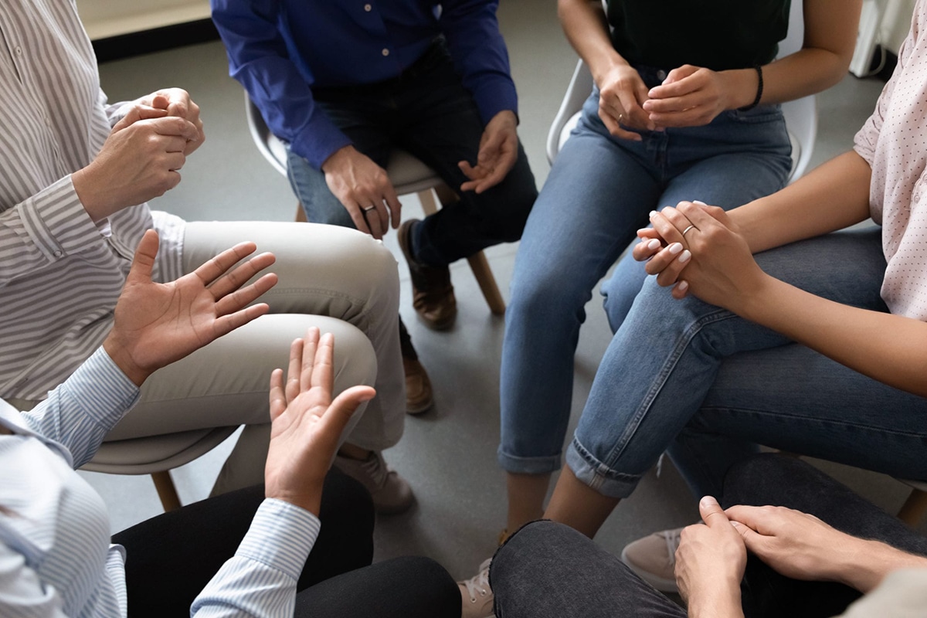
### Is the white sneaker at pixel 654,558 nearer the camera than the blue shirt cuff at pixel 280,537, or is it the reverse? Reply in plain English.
Between the white sneaker at pixel 654,558 and the blue shirt cuff at pixel 280,537, the one closer to the camera is the blue shirt cuff.

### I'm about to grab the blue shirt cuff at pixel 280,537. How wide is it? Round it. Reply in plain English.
The blue shirt cuff at pixel 280,537 is roughly 11 cm across.

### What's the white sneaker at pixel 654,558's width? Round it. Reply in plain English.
For the white sneaker at pixel 654,558, the width is 10 cm.

